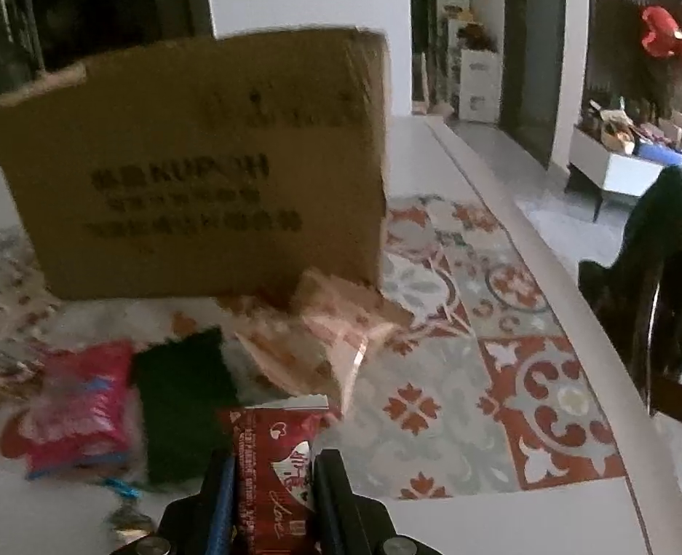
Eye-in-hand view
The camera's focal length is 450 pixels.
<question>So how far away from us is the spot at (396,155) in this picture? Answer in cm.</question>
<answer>approx. 49.2 centimetres</answer>
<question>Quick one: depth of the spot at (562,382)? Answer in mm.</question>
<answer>approx. 220 millimetres</answer>
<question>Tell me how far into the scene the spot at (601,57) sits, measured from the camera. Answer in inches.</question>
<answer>approx. 73.8 inches</answer>
